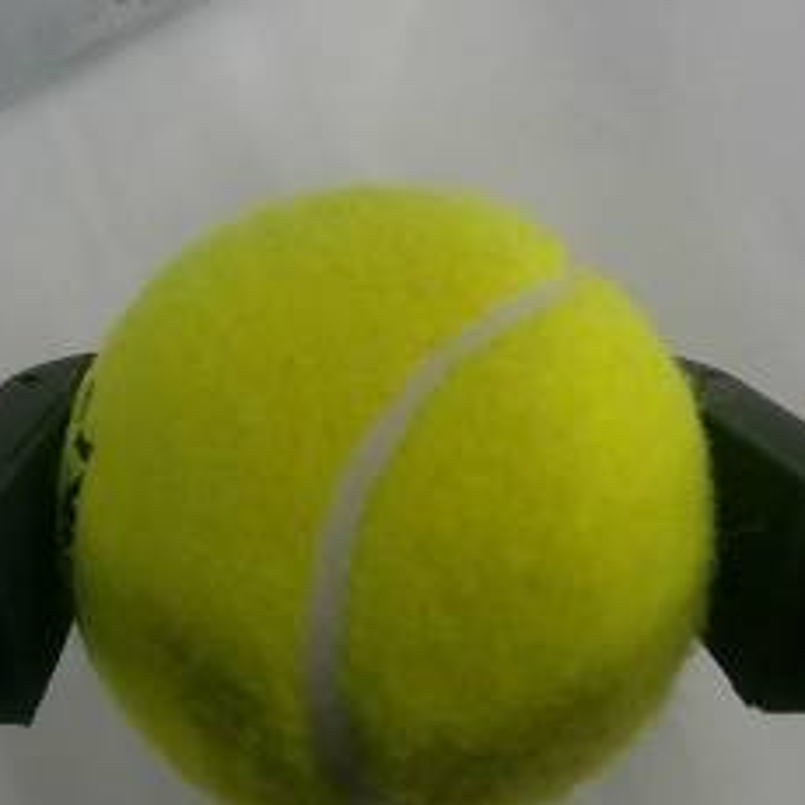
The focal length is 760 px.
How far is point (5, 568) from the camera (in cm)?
7.2
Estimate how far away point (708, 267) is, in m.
0.130
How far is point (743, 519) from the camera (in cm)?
8.0
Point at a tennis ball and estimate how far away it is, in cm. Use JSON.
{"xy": [386, 481], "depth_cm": 6.1}
